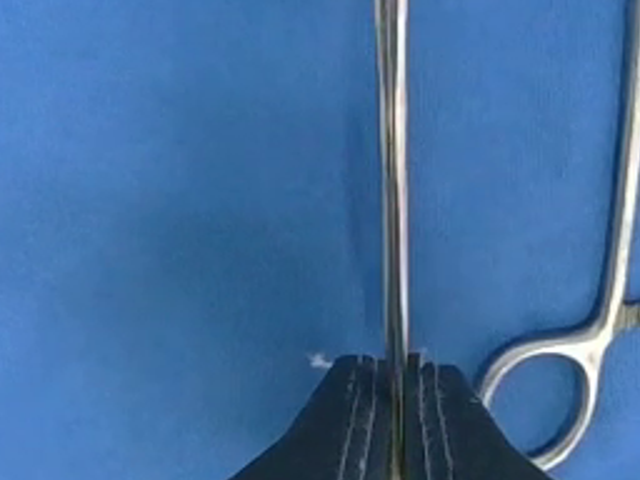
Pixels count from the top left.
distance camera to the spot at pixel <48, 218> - 5.4 inches
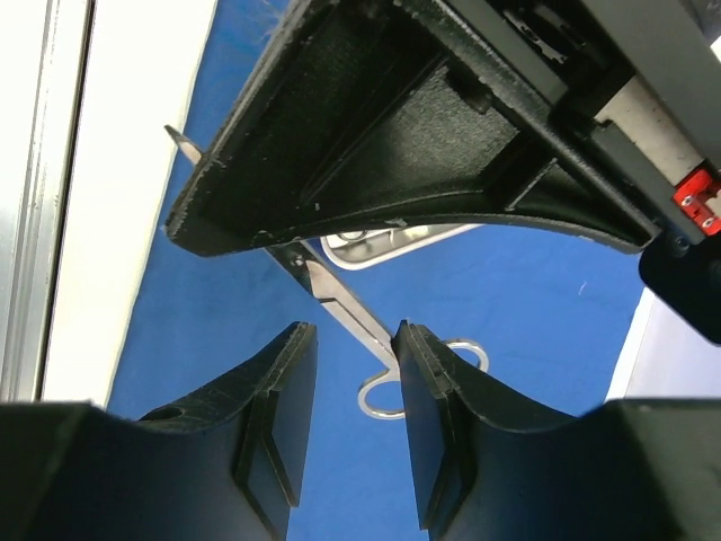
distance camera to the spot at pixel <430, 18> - 2.9 inches
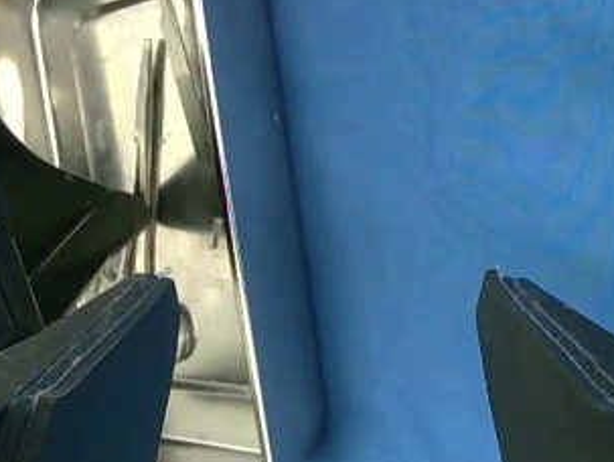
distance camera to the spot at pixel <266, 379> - 10.9 inches
